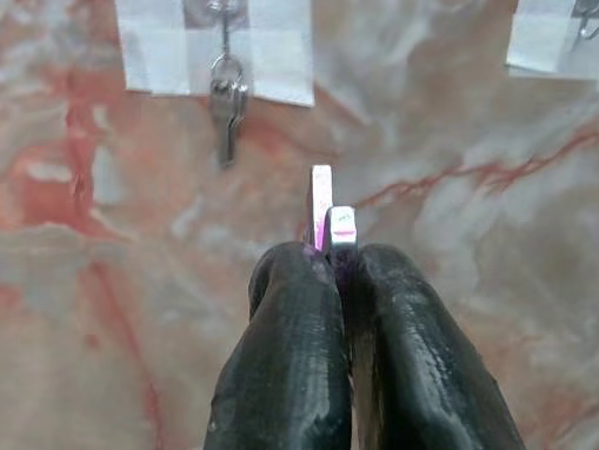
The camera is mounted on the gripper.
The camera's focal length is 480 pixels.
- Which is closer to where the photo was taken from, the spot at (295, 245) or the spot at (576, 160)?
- the spot at (295, 245)
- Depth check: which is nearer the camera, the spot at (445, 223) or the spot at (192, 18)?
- the spot at (192, 18)
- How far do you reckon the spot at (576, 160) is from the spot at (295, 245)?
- 11.7 inches
